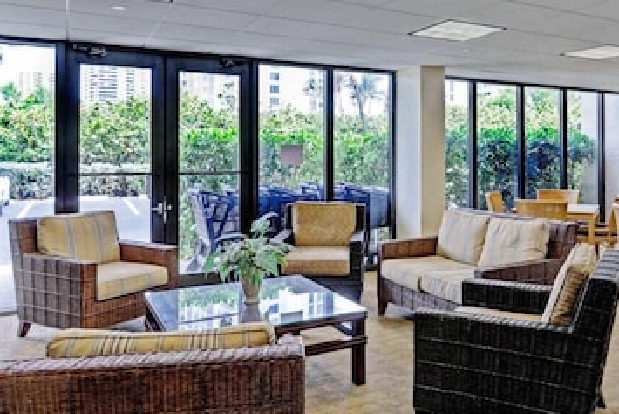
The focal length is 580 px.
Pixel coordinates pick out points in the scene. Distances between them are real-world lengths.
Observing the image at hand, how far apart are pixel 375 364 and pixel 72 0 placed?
3.11 meters

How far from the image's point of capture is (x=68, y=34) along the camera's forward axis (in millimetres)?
5171

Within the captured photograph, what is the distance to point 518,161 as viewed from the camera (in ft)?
25.8

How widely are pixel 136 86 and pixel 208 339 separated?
4.39m

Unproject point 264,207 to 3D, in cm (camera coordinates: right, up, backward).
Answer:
(-46, 2, -640)

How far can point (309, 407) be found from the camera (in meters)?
3.33

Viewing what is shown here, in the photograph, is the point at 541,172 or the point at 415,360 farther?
the point at 541,172

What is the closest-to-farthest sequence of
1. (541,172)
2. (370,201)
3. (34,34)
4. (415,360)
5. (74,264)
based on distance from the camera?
(415,360) → (74,264) → (34,34) → (370,201) → (541,172)

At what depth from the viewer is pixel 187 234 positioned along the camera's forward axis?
20.2ft

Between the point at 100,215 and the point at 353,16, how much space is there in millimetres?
2735

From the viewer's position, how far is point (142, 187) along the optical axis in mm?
5927

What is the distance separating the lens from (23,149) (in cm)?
559

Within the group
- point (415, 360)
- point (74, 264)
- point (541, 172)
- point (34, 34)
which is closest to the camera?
point (415, 360)

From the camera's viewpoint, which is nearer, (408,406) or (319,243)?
(408,406)

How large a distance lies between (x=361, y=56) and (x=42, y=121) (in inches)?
119

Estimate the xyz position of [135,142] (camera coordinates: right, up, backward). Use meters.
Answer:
(-1.64, 0.64, -5.85)

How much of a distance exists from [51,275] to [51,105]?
5.99 feet

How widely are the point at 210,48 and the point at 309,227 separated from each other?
195 cm

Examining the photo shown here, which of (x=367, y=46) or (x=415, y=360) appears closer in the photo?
(x=415, y=360)

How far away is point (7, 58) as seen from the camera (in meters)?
5.47

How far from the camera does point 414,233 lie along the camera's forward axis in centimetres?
670

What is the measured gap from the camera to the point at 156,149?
5915 mm

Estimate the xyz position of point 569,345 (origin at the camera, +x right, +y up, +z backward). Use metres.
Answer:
(1.11, -0.59, -2.42)
